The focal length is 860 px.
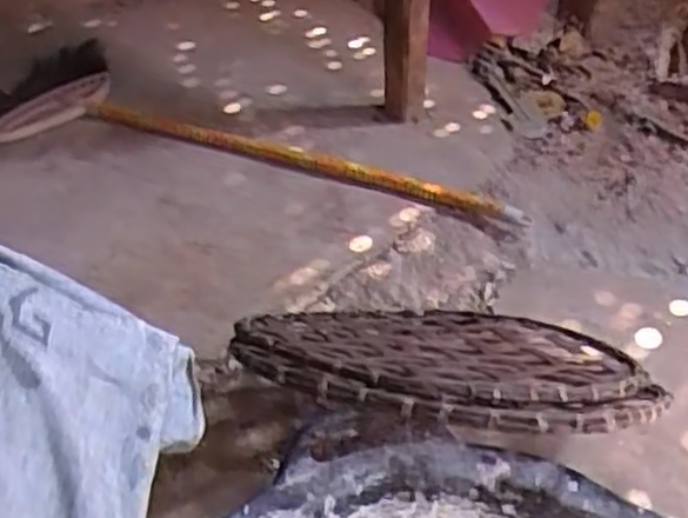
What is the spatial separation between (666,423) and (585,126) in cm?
54.1

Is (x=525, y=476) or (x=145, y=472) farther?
(x=525, y=476)

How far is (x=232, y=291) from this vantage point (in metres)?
0.988

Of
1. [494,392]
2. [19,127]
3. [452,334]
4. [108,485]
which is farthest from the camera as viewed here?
[19,127]

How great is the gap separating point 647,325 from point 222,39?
0.912m

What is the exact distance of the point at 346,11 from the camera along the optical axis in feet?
4.866

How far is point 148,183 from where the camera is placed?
45.20 inches

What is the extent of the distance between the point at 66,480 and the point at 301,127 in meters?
0.900

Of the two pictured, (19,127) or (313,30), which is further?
(313,30)

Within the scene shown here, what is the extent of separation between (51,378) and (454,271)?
0.701 m

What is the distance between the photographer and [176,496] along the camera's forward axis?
0.822 metres

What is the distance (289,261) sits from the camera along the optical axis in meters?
1.040

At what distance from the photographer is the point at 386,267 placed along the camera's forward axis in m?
1.025

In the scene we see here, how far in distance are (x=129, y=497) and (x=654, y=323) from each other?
0.714m

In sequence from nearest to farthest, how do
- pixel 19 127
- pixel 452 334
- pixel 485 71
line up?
pixel 452 334
pixel 19 127
pixel 485 71

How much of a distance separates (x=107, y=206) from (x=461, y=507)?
2.166 feet

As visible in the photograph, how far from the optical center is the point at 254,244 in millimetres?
1052

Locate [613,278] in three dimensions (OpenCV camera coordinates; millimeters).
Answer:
(317, 21, 1009)

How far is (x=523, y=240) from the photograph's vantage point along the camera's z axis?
105.4cm

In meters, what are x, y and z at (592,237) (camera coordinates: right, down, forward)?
(0.311, -0.029, 1.072)

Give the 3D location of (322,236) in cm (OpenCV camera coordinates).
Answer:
(-2.6, -3.0, 106.1)

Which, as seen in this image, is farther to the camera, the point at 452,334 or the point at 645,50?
the point at 645,50

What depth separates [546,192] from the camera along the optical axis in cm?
114.0
